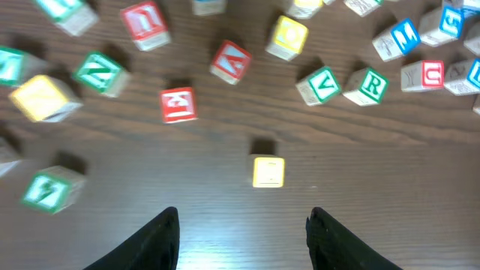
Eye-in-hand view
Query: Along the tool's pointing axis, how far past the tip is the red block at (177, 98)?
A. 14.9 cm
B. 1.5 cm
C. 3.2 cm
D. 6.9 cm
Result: A
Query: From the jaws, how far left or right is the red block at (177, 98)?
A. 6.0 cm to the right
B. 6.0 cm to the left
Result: B
